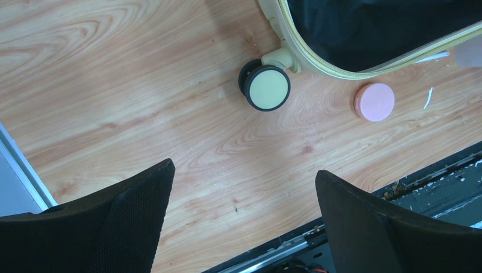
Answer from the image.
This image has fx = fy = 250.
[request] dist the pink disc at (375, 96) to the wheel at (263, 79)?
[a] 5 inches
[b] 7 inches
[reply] [b]
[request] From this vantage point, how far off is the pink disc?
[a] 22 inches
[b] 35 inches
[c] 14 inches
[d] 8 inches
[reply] [c]
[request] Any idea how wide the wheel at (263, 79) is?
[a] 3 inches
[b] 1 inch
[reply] [a]
